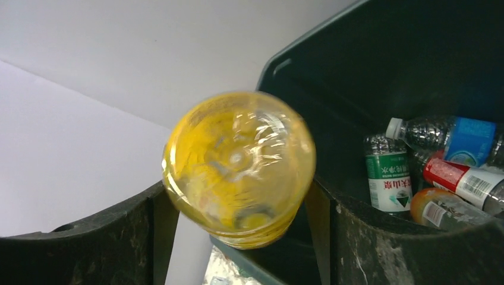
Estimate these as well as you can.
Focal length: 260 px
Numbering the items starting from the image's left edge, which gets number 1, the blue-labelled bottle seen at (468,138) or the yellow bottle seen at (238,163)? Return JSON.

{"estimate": "the yellow bottle"}

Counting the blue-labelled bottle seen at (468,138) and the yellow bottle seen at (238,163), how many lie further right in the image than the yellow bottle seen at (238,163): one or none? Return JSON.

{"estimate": "one"}

